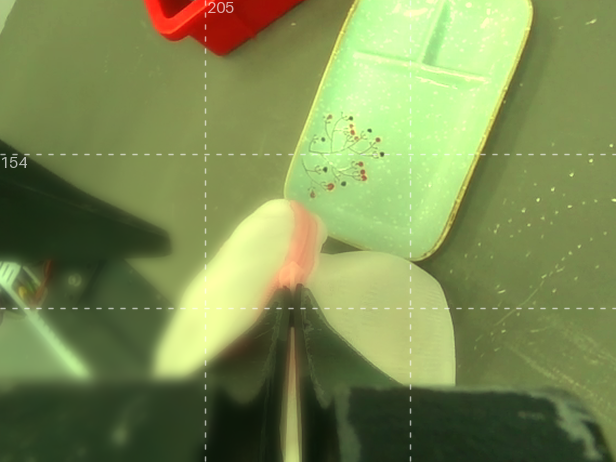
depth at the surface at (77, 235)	16cm
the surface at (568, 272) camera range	29cm
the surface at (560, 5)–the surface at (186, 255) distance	37cm
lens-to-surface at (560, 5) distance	31cm
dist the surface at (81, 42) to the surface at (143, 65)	11cm
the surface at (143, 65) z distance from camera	46cm
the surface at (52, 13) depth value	53cm
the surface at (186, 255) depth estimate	41cm
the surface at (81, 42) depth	50cm
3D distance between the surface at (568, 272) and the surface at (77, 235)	30cm
